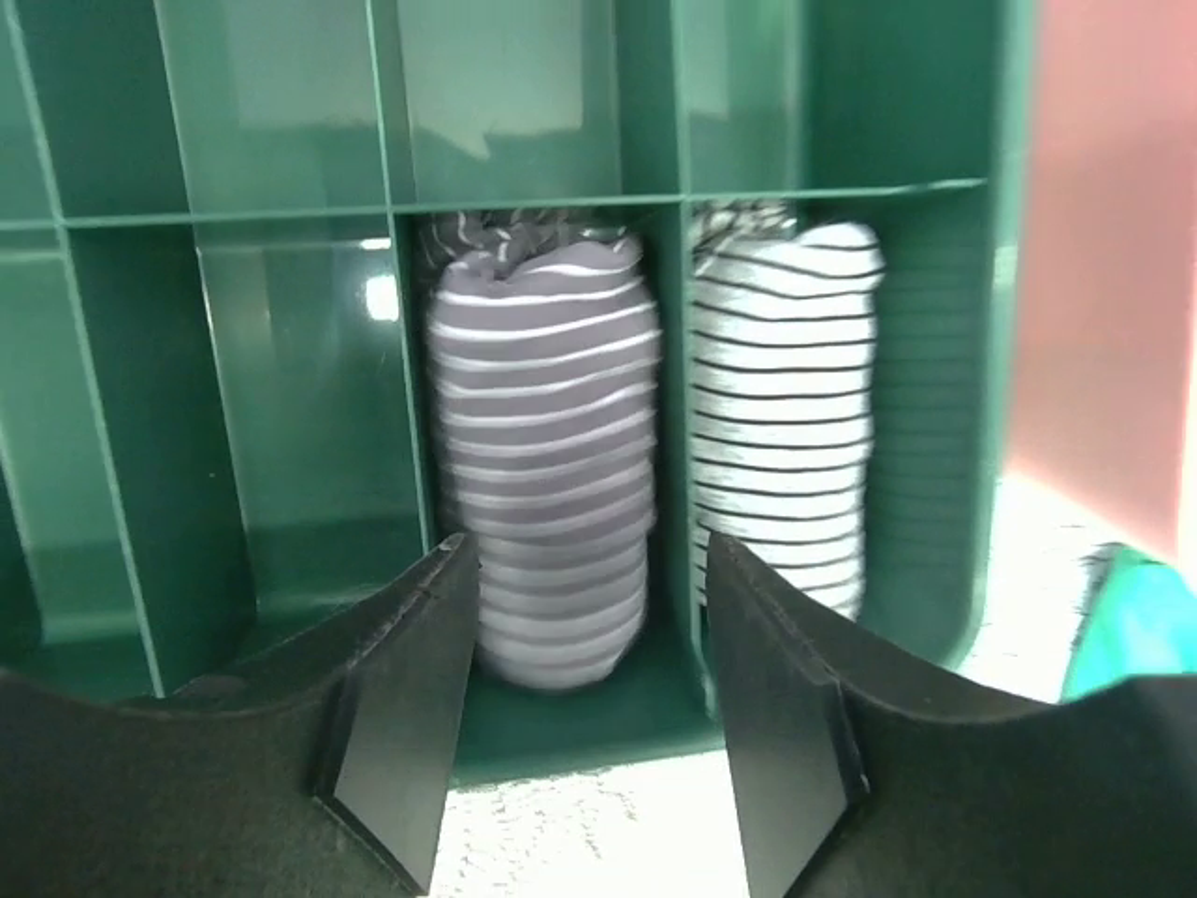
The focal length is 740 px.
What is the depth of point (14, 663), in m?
0.196
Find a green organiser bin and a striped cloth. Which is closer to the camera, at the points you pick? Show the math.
Green organiser bin: at (221, 167), depth ≈ 19.0 cm
Striped cloth: at (543, 341), depth ≈ 15.4 cm
Comparison: 15.4 < 19.0
Closer: striped cloth
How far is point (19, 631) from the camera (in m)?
0.199
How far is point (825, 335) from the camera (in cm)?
16.8
